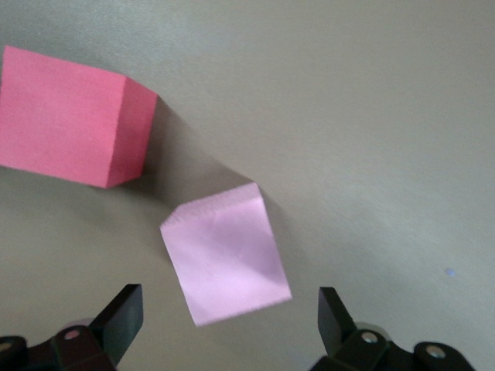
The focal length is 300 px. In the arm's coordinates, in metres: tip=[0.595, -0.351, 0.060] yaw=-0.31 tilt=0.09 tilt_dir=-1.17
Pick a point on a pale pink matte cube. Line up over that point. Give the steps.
Pale pink matte cube: pixel (226, 252)
Where the gripper would land: (231, 299)
Offset right in the picture ≈ -0.002 m
Offset up in the picture ≈ 0.029 m
Picture right, in the arm's axes = (cos(yaw), sin(yaw)) = (cos(-0.31), sin(-0.31)) = (0.952, -0.305)
Picture up, in the arm's axes = (-sin(yaw), cos(yaw)) = (0.305, 0.952)
Move = offset right * picture right + offset up * picture up = -0.002 * (0.952, -0.305) + 0.029 * (0.305, 0.952) = (0.007, 0.028) m
Goal = tip + move = (0.595, -0.351) + (0.007, 0.028) = (0.602, -0.323) m
Length of the move = sqrt(0.007^2 + 0.028^2) = 0.029 m
Lined up to begin with (within 0.02 m)? 0.029 >= 0.02, so no
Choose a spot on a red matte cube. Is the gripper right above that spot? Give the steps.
Red matte cube: pixel (70, 117)
Where the gripper would land: (231, 299)
Offset right in the picture ≈ -0.079 m
Offset up in the picture ≈ 0.102 m
Picture right, in the arm's axes = (cos(yaw), sin(yaw)) = (cos(-0.31), sin(-0.31)) = (0.952, -0.305)
Picture up, in the arm's axes = (-sin(yaw), cos(yaw)) = (0.305, 0.952)
Move = offset right * picture right + offset up * picture up = -0.079 * (0.952, -0.305) + 0.102 * (0.305, 0.952) = (-0.044, 0.121) m
Goal = tip + move = (0.595, -0.351) + (-0.044, 0.121) = (0.551, -0.230) m
Length of the move = sqrt((-0.044)^2 + 0.121^2) = 0.129 m
Lined up (within 0.02 m)? 0.129 >= 0.02, so no
